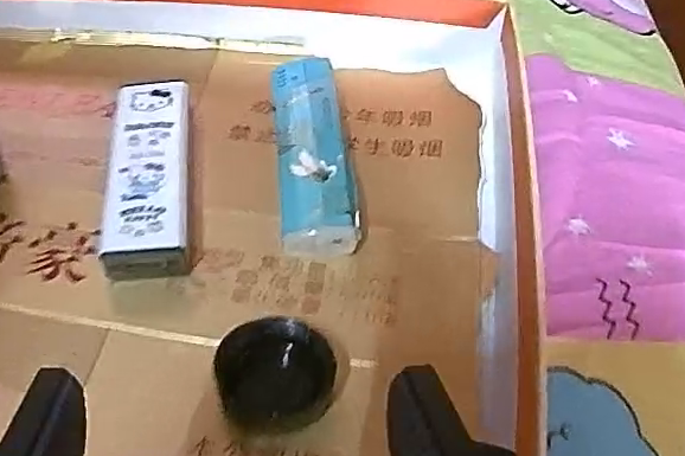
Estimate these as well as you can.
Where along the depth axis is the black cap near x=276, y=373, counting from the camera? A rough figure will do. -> About 18 centimeters from the camera.
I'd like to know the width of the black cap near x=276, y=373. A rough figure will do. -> Close to 3 centimeters.
